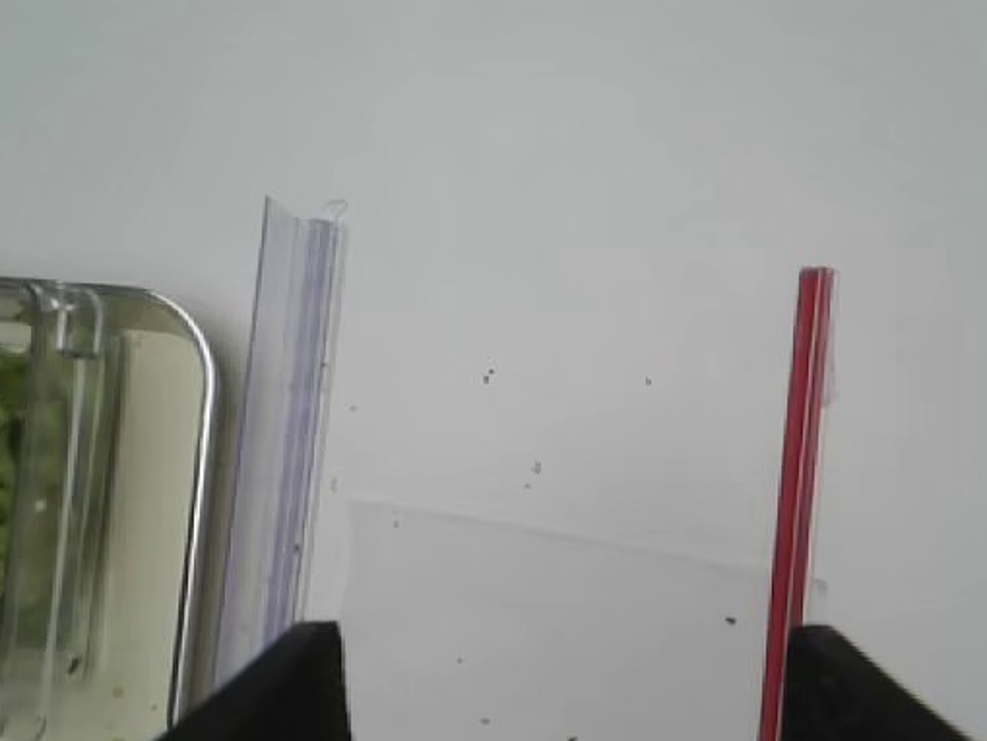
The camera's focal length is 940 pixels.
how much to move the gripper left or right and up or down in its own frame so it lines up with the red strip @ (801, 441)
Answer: Right: 7.6 centimeters, then down: 3.9 centimeters.
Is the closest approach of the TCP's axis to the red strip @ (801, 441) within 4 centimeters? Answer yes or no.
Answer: No.
